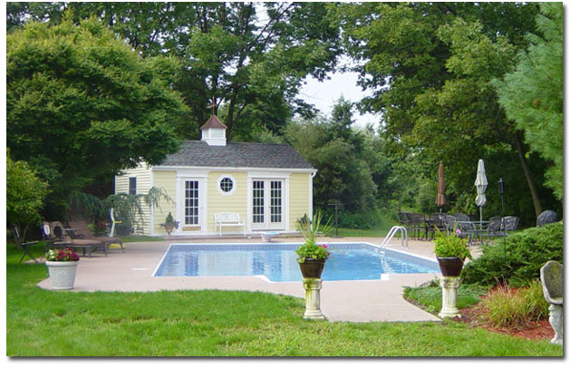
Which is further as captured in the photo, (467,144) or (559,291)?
(467,144)

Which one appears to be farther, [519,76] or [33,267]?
[33,267]

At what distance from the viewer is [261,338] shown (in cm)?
496

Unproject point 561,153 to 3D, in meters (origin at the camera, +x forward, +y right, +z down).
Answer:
(5.19, 2.30, -0.26)

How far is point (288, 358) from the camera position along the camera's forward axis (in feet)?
15.1

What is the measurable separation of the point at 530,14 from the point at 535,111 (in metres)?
7.21

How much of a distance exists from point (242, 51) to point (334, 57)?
233 centimetres

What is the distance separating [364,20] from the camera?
45.9 feet

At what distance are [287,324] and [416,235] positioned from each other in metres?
10.7

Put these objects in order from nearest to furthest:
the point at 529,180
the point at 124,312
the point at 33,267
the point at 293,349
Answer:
1. the point at 293,349
2. the point at 124,312
3. the point at 33,267
4. the point at 529,180

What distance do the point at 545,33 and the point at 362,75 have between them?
8.72 meters

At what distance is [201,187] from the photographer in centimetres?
1529

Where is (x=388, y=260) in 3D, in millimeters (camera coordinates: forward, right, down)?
(11609, 1863, 1442)

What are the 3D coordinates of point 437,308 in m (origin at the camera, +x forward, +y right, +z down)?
(6.09, 1.46, 1.23)

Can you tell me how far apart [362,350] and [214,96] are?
29.2 ft

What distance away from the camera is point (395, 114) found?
1408 centimetres

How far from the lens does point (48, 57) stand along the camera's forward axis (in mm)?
9992

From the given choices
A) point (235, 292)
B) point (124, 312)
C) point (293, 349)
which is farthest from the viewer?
point (235, 292)

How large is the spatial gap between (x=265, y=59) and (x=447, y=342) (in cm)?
840

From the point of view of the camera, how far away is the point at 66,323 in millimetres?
5383

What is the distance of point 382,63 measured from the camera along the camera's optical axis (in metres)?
13.7

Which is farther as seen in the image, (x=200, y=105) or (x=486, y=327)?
(x=200, y=105)

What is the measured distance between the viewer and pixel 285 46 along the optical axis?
12133 millimetres
